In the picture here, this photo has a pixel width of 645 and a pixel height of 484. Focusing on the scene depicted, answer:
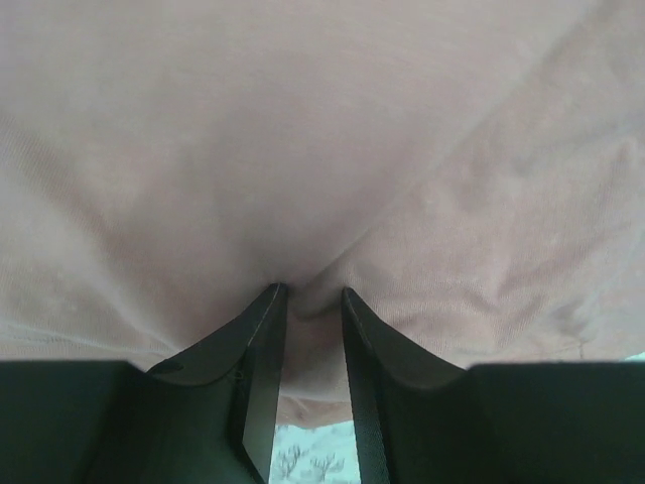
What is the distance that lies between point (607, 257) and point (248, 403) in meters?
0.15

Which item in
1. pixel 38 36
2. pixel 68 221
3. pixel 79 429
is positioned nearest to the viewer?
pixel 79 429

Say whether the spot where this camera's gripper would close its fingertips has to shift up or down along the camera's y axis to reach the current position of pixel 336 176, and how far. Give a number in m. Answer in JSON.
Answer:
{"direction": "up", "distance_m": 0.041}

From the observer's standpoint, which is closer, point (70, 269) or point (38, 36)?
point (38, 36)

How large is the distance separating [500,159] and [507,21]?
42 mm

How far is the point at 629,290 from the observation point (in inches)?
6.51

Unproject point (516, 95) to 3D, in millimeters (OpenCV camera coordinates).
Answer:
(65, -48, 126)

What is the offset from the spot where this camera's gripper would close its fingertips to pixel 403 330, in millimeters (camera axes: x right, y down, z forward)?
(38, 17, 13)

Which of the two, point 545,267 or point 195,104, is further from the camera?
point 545,267

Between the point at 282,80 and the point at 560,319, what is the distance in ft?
0.49

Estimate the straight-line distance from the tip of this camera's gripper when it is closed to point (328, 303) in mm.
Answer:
9

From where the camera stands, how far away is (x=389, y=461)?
0.212 feet

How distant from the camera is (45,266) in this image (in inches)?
5.29

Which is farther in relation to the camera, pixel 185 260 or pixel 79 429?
pixel 185 260

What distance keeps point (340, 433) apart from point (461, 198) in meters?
0.14

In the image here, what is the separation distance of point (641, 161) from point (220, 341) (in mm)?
156

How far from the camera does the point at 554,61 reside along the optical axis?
123 millimetres

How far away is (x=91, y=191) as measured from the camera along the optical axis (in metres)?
0.13

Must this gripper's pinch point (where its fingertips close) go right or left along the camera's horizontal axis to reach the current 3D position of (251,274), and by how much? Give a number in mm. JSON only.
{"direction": "left", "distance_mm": 22}

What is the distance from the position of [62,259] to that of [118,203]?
0.03 metres

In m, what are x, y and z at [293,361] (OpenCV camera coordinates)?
(-0.009, 0.048, 0.163)

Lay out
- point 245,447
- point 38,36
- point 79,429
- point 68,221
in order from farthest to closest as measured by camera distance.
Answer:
point 68,221 → point 38,36 → point 245,447 → point 79,429

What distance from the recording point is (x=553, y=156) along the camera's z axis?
13.6 cm

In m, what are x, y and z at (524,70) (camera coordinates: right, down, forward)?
(0.066, -0.055, 0.123)

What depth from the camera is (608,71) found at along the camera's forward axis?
12.4cm

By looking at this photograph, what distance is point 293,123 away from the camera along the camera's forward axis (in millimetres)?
124

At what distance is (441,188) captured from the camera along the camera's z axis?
0.454 feet
